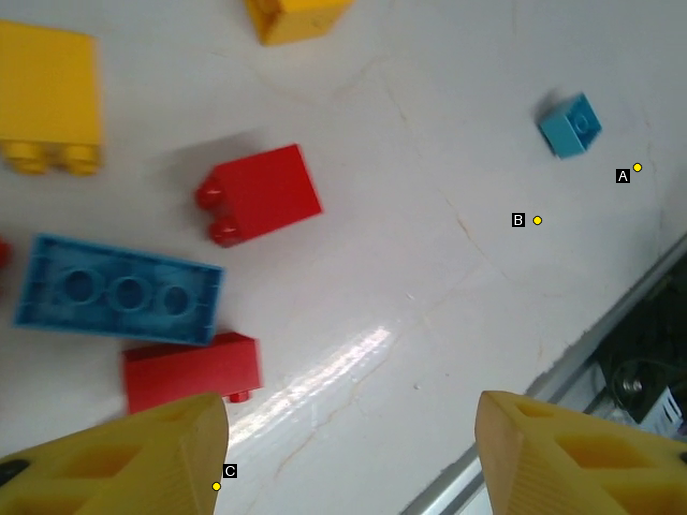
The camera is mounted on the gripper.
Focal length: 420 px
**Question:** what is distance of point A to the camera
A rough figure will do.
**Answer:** About 36 cm.

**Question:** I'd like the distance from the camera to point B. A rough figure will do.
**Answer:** About 29 cm.

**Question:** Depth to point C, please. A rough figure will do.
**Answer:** About 9 cm.

